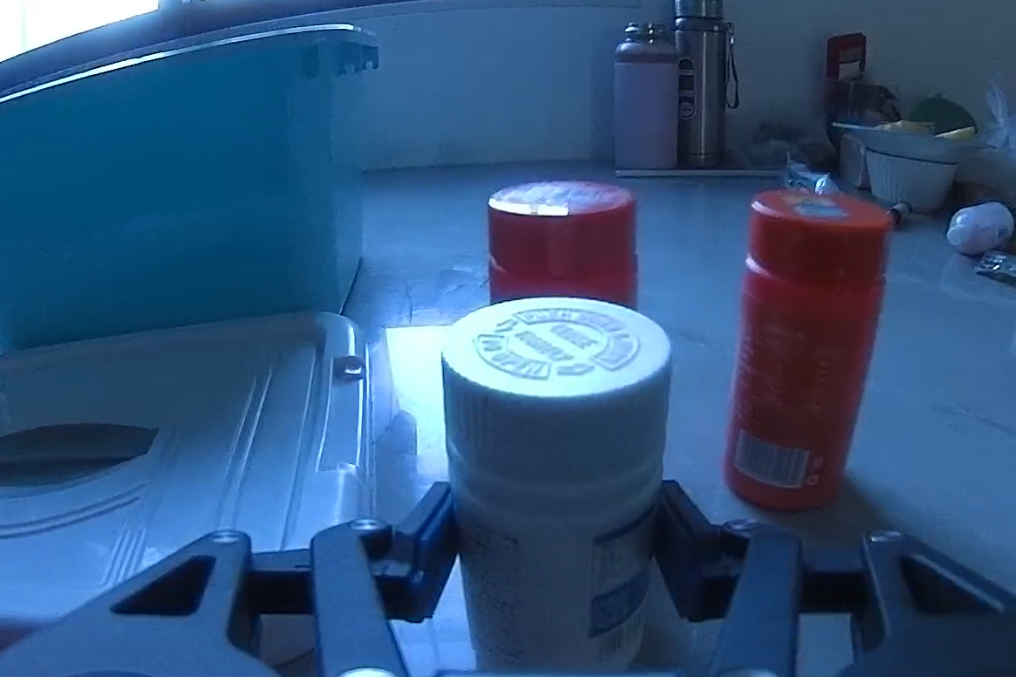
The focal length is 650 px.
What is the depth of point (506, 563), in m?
0.110
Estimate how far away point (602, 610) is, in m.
0.115
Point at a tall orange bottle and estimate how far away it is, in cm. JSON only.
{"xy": [807, 351], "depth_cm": 19.6}
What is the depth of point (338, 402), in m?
0.264
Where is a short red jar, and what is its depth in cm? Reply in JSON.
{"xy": [562, 242], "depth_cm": 19.2}
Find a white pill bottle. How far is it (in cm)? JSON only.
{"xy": [558, 438], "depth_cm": 9.8}
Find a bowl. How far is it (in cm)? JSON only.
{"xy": [911, 176], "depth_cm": 62.6}
